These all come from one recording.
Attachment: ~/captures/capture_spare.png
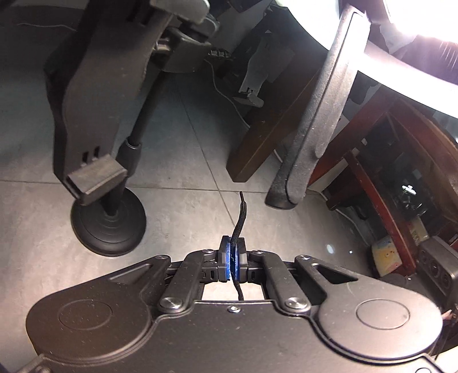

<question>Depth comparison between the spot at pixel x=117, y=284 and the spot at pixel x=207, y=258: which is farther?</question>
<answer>the spot at pixel x=207, y=258</answer>
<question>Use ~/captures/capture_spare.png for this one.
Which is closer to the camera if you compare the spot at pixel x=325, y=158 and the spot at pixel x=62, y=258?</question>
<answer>The spot at pixel x=62, y=258 is the nearer one.</answer>
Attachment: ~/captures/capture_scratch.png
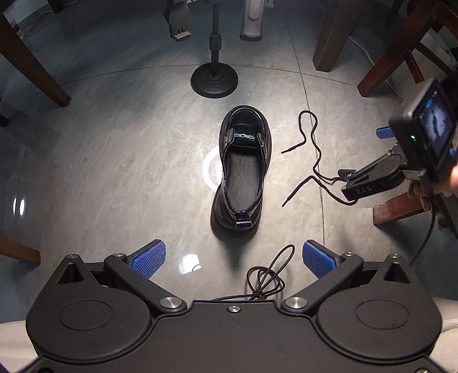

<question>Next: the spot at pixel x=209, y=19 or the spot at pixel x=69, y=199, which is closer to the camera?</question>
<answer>The spot at pixel x=69, y=199, by the look of it.</answer>
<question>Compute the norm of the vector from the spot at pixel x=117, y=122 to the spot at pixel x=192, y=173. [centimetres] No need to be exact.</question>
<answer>About 23 centimetres, straight-line.</answer>
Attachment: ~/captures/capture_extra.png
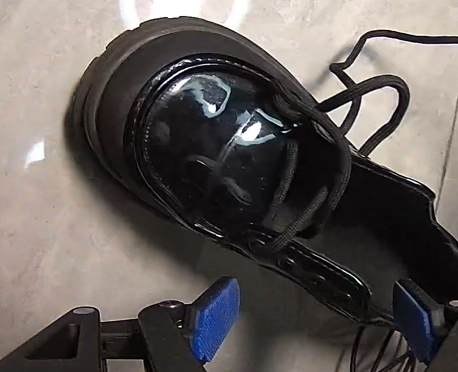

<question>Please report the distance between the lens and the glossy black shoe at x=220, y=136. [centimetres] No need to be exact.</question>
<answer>The glossy black shoe at x=220, y=136 sits about 16 centimetres away.</answer>
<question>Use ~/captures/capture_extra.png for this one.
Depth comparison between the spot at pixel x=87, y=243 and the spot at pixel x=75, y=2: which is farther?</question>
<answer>The spot at pixel x=87, y=243 sits farther back.</answer>
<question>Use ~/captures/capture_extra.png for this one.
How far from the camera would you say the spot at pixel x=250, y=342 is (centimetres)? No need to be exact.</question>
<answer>Roughly 27 centimetres from the viewpoint.</answer>
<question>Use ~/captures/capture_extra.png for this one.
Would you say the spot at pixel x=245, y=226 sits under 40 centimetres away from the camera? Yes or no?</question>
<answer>Yes.</answer>
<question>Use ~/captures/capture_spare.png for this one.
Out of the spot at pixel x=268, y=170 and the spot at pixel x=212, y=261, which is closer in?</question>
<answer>The spot at pixel x=212, y=261 is nearer the lens.</answer>
